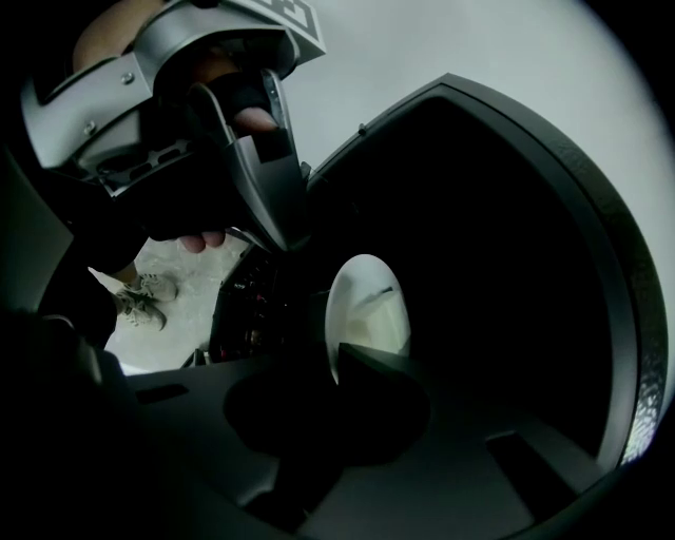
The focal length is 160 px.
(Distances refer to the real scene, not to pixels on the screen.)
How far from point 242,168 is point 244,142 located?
0.036 ft

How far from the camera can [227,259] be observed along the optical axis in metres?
0.83

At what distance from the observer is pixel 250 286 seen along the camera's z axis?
0.56 meters

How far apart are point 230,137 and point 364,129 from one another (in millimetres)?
141

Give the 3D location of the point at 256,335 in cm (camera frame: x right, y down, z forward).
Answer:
(-29.8, 25.1, 53.1)

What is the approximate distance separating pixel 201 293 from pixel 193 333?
0.704 feet

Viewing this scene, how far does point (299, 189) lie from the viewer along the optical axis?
7.7 centimetres

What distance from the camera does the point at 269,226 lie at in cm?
7.9

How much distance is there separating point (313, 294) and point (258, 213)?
553mm

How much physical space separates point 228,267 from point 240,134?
976 millimetres

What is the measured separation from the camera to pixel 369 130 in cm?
12.6

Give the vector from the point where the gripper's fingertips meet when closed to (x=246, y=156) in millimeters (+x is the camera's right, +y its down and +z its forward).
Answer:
(-31, -100, -53)

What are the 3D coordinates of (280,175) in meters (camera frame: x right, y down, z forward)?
(-0.027, -0.044, 0.067)

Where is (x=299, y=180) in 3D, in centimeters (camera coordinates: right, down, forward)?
(-1.9, -4.5, 7.5)

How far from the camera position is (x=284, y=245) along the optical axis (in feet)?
0.29

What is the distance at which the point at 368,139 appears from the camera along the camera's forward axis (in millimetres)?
130

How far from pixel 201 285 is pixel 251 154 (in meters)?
0.95

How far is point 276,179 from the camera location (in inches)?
2.62

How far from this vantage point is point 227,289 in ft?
2.17
